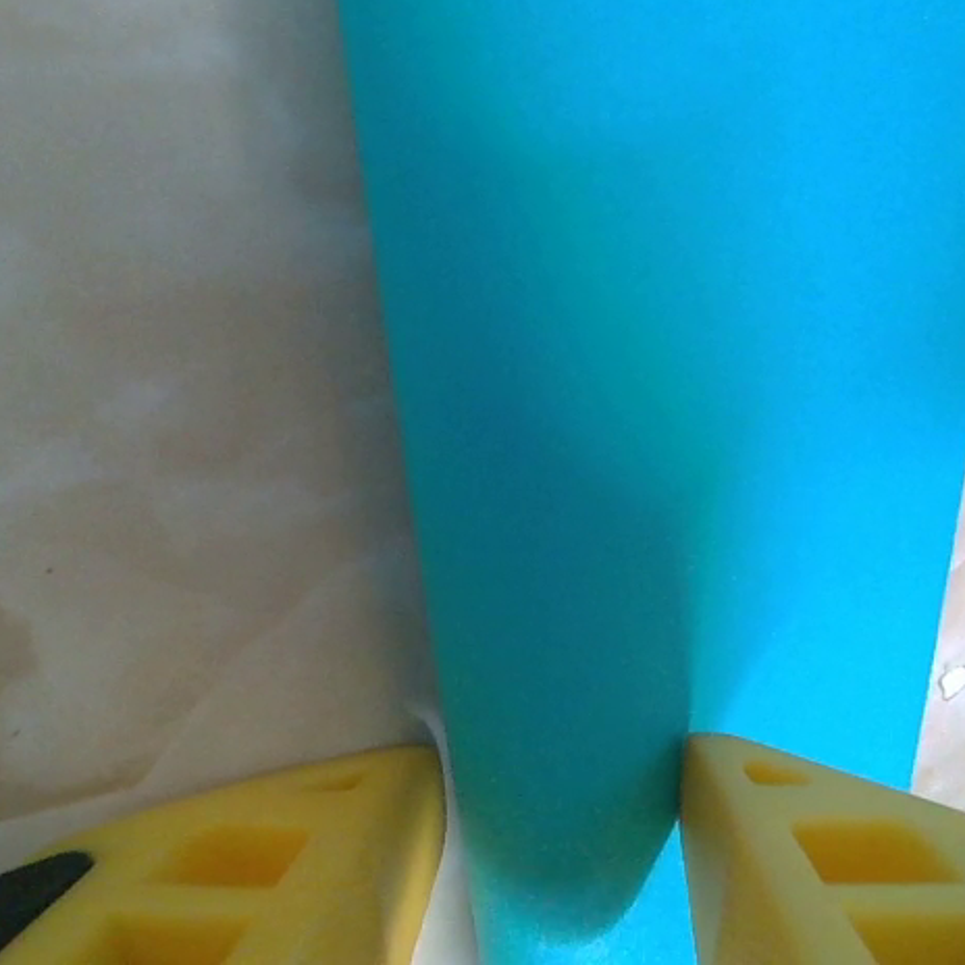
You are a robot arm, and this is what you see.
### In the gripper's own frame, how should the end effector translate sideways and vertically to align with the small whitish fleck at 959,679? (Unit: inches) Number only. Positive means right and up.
3.0, -1.1

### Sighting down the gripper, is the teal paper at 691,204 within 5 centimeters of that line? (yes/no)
No.

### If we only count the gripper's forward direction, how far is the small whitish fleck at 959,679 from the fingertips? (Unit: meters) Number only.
0.049

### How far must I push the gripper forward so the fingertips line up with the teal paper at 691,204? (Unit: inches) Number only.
0.4

